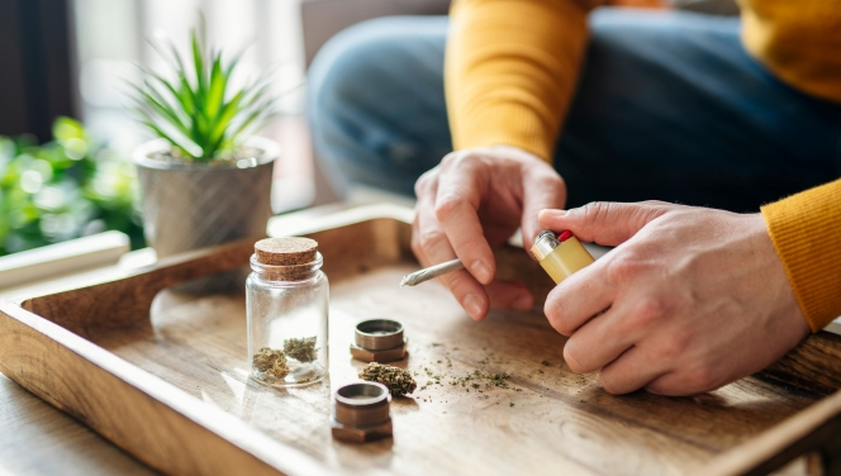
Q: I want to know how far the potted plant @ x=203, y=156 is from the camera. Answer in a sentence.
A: The depth of the potted plant @ x=203, y=156 is 711 mm.
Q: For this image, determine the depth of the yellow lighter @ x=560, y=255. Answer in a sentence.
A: The camera's distance to the yellow lighter @ x=560, y=255 comes out to 532 mm.
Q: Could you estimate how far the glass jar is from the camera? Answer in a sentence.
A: The glass jar appears at a camera distance of 558 mm.
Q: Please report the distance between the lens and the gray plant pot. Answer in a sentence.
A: The camera's distance to the gray plant pot comes out to 687 mm.
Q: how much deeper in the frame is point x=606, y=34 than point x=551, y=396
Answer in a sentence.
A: Behind point x=551, y=396, at a greater camera distance, sits point x=606, y=34, by 341 mm.
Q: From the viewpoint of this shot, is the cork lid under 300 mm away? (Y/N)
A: N
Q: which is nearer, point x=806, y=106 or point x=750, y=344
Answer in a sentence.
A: In this photo, of point x=806, y=106 and point x=750, y=344, the one closer to the camera is point x=750, y=344.
